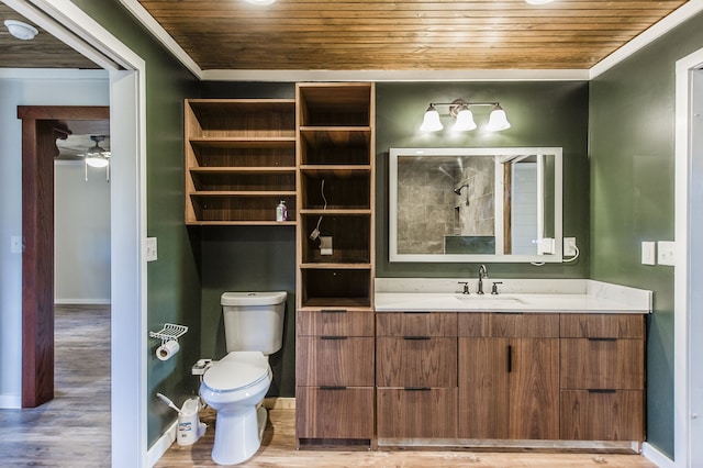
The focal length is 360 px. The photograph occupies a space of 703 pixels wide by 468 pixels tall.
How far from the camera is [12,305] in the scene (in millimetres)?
2643

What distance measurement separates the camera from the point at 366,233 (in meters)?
2.58

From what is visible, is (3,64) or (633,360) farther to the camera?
(3,64)

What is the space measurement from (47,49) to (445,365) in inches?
123

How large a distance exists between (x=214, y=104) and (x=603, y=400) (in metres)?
2.97

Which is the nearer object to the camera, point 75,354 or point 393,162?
point 393,162

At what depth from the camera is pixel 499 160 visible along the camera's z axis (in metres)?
2.57

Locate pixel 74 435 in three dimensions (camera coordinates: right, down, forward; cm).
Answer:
(-174, 127, 228)

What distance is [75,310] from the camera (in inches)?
217

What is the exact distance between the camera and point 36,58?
2.44m

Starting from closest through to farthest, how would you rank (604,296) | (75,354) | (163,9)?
(163,9) → (604,296) → (75,354)

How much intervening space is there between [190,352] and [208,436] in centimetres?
54

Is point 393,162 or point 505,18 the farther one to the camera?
point 393,162

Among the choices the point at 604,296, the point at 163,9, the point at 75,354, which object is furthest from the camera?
the point at 75,354

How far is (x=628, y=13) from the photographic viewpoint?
1873 millimetres

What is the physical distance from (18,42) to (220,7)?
4.54ft

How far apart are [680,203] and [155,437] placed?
120 inches

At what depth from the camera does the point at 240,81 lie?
104 inches

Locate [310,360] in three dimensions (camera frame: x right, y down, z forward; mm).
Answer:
(-238, 734, 2102)

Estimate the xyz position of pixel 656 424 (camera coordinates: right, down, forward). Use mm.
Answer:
(1665, 1041, 1984)

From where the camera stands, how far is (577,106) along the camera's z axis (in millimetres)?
2570

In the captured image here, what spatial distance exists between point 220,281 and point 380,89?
1.81 meters

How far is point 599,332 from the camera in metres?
2.04
